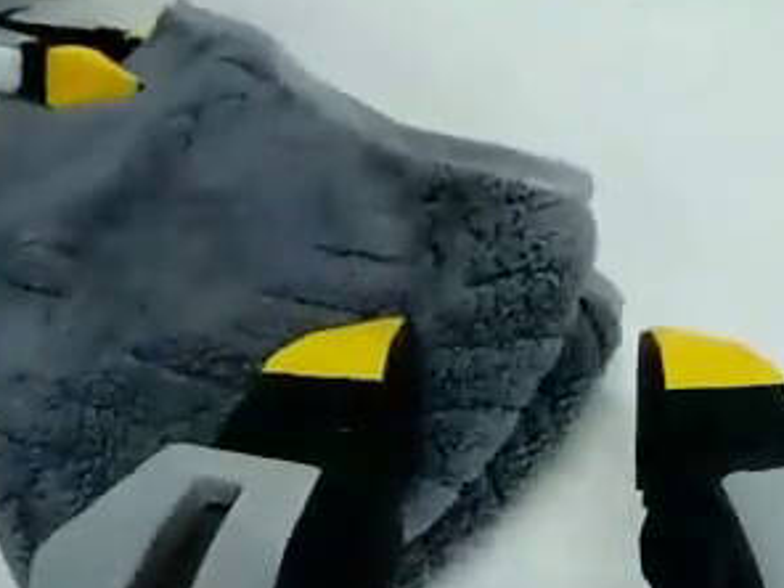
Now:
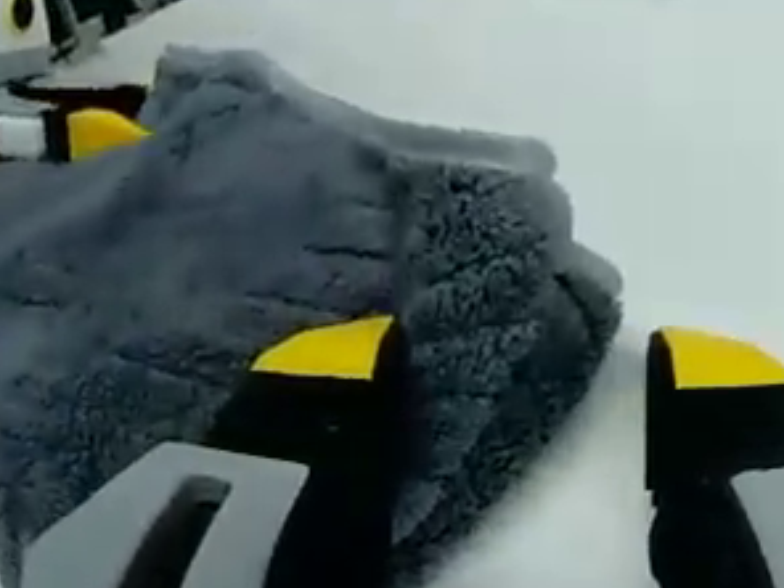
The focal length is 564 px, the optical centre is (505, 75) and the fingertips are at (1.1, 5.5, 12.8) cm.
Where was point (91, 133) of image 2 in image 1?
[72, 73]
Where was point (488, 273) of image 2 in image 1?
[532, 284]
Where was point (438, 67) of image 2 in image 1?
[435, 64]
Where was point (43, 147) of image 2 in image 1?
[19, 81]
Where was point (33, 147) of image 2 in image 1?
[8, 80]
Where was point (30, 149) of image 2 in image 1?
[5, 82]
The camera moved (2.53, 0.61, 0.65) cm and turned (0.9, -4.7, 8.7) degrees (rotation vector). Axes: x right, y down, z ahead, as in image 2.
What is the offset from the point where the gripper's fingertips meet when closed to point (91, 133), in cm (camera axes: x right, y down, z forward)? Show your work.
Match in image 1: (72, 73)
Lens distortion: too large to triangulate
Depth ≈ 21.8 cm
Right of the camera ≈ -20.1 cm
Down from the camera ≈ 2.8 cm
Offset = (right, down, depth) - fingertips = (-20.1, 2.8, 21.8) - (1.1, 5.5, 12.8) = (-21.2, -2.7, 9.0) cm
If I closed now, would that point be between the fingertips? no
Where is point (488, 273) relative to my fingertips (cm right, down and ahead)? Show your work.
Match in image 1: (532, 284)
Lens distortion: small
With the camera's turn undone = (532, 284) rotated by (-0.9, 4.7, -8.7) degrees = (611, 286)
Shift in x = 611 - 488 = 123 px
Pixels from centre = 611 - 505 = 106 px
Depth = (focal length × move right - pixels from centre × move ahead) / shift = (564 × 2.53 - 106 × 0.65) / 123 = (1426.92 - 68.9) / 123 = 1358.02 / 123 = 11.0 cm
Right of the camera ≈ -0.3 cm
Down from the camera ≈ 4.1 cm
Offset = (right, down, depth) - fingertips = (-0.3, 4.1, 11.0) - (1.1, 5.5, 12.8) = (-1.4, -1.4, -1.8) cm
If I closed now, would that point be between the fingertips? maybe
